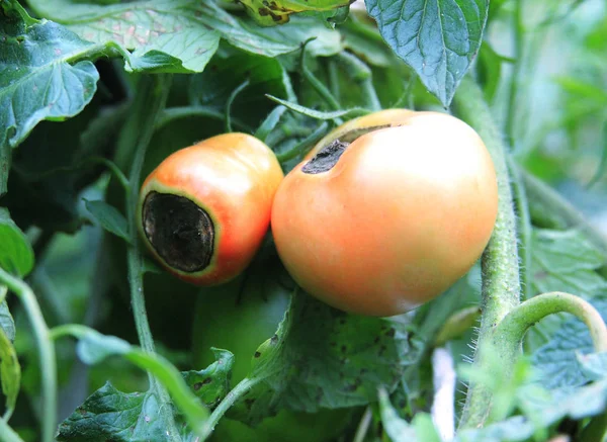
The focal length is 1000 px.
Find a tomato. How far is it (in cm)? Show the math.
Position in the image: (386, 211)
Edge pixels: (287, 268), (488, 155)
Span in the image = √((488 - 287)² + (268 - 155)²) = 231 px
True span ≈ 7.2 cm
Depth = focal length · true span / span in the image = 1000 · 7.2 / 231 = 31.2 cm
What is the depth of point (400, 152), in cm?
31.0
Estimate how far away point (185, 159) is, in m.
0.335
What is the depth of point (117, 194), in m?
0.407
